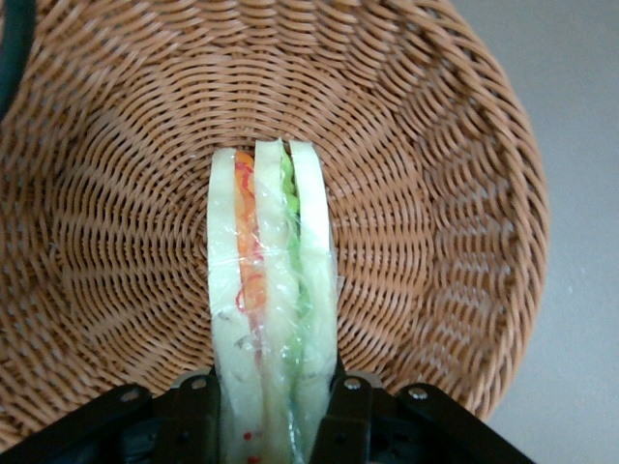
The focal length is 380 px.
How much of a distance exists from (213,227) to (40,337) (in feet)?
0.447

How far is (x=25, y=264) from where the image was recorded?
7.92 inches

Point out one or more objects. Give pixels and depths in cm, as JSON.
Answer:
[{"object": "basket floor", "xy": [435, 242], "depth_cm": 21.5}, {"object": "sandwich", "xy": [272, 280], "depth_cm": 13.5}]

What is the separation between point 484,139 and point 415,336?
115 mm

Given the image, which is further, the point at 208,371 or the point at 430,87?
the point at 430,87

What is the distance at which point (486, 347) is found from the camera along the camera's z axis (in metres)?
0.183

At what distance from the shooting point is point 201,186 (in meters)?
0.208

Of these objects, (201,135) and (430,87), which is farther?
(201,135)

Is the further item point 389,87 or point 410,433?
point 389,87

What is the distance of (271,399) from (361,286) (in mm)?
107

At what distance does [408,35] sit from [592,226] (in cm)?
17.0

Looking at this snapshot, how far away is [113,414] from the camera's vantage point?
0.102 metres

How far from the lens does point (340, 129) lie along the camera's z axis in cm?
20.5

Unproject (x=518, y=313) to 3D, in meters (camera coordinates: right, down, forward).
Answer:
(0.096, 0.036, 0.173)

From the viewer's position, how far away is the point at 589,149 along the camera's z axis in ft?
0.748

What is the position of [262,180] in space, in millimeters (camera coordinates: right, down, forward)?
(-21, -24, 157)

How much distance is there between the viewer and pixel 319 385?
12.4 centimetres

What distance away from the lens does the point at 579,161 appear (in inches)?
9.00
